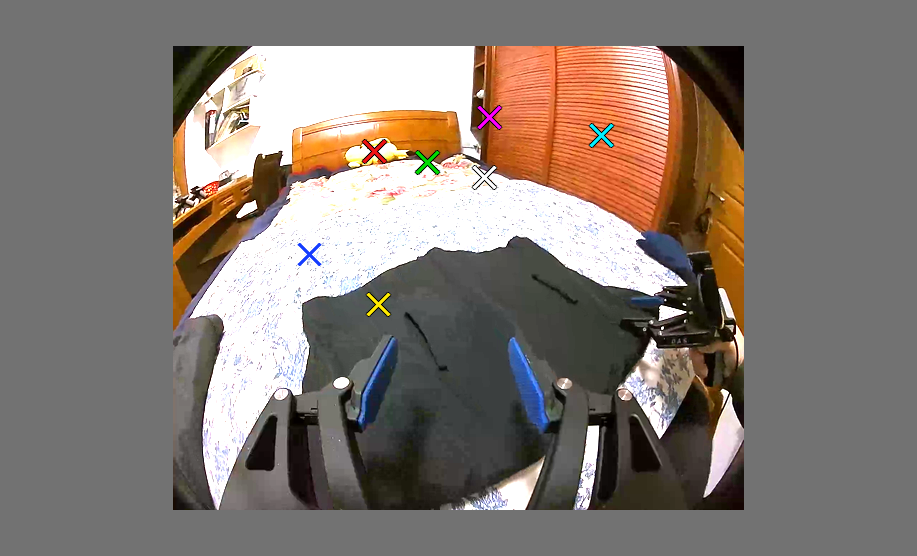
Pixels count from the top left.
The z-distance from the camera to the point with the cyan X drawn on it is 61.0 cm.
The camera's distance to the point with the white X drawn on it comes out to 106.0 cm.
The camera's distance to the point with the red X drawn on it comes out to 128.4 cm.
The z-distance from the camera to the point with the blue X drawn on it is 42.3 cm.
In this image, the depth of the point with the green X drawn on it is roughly 140.7 cm.
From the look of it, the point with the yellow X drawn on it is 30.5 cm from the camera.
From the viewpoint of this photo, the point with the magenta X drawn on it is 127.6 cm away.
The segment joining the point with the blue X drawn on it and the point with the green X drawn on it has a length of 129.8 cm.
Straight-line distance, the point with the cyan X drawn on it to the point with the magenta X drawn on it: 98.1 cm.
